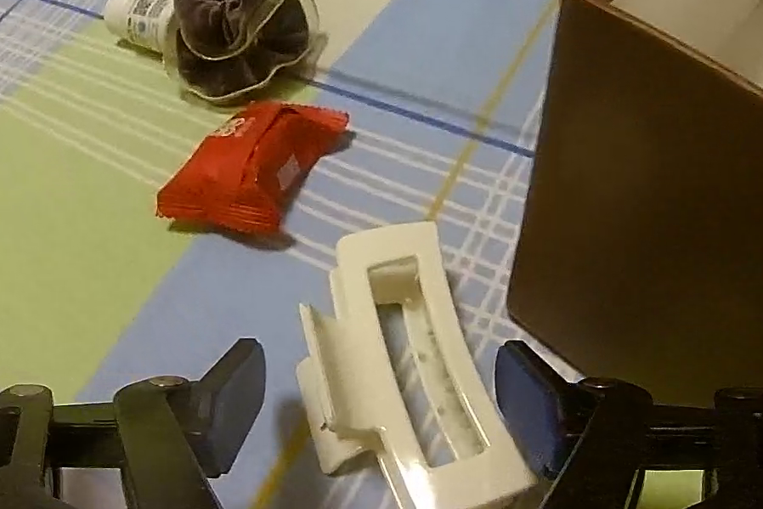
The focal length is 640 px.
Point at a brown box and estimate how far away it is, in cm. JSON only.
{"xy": [721, 225], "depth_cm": 10.5}
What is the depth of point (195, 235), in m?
0.222
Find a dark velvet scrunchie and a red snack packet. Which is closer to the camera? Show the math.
Dark velvet scrunchie: pixel (237, 33), depth ≈ 24.9 cm
Red snack packet: pixel (253, 168), depth ≈ 21.1 cm
Comparison: 21.1 < 24.9
Closer: red snack packet
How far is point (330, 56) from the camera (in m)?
0.275
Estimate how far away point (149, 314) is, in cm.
20.3
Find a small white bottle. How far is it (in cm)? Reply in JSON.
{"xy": [139, 17], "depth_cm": 27.3}
